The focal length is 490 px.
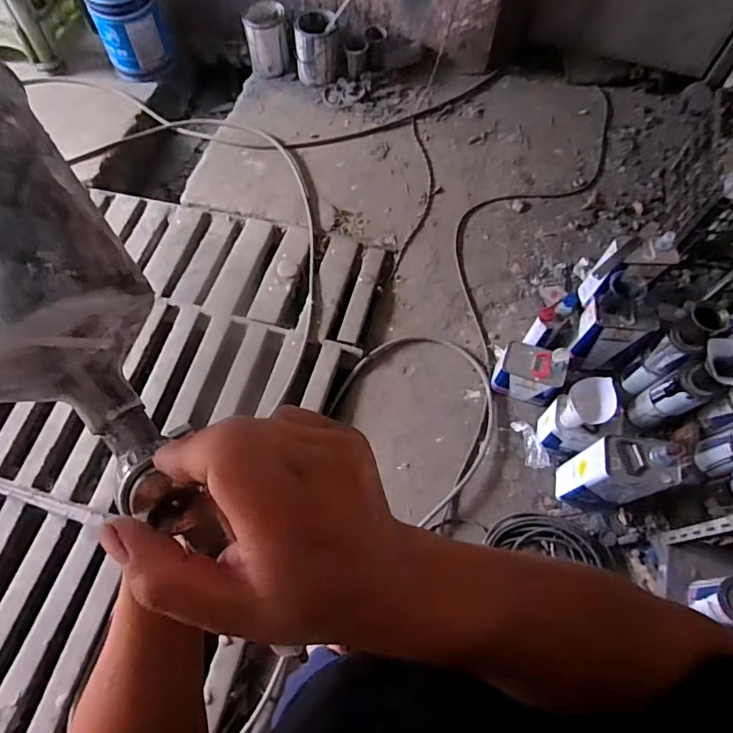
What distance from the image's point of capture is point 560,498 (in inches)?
57.45

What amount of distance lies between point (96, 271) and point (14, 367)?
46mm

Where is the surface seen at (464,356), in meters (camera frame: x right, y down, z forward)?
(0.325, -0.025, 1.678)

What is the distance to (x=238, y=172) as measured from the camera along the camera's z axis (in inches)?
80.31

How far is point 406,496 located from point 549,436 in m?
0.466

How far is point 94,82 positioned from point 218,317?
1.484 m

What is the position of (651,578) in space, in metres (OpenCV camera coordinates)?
(0.781, 0.589, 1.339)

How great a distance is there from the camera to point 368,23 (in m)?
2.246

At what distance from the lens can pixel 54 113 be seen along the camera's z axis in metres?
2.161

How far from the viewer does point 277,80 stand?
2280 mm

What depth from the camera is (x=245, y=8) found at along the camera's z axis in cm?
229.0

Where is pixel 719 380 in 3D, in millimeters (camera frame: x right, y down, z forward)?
(879, 43, 1284)

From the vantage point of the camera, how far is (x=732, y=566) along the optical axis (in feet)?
4.225

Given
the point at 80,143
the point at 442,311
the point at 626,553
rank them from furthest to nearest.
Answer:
the point at 80,143, the point at 442,311, the point at 626,553

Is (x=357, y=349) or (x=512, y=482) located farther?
(x=357, y=349)

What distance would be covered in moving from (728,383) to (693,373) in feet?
0.266

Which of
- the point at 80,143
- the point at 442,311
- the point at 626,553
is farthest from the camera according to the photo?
the point at 80,143

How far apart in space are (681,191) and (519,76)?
92.3cm

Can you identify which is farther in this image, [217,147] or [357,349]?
[217,147]

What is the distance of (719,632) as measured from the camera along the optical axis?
0.274 metres

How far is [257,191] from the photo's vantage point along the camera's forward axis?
6.537 ft

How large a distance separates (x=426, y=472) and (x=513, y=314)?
2.163 ft

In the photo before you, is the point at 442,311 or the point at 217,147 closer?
the point at 442,311
